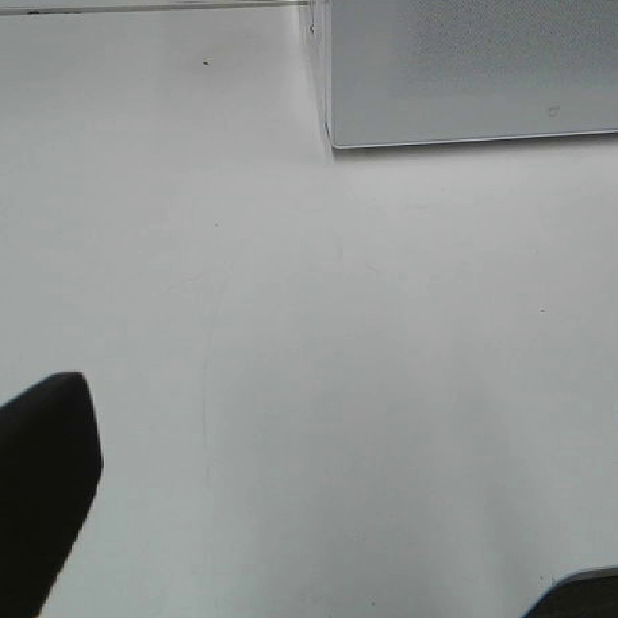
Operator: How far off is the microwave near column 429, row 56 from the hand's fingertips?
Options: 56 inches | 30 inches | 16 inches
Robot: 16 inches
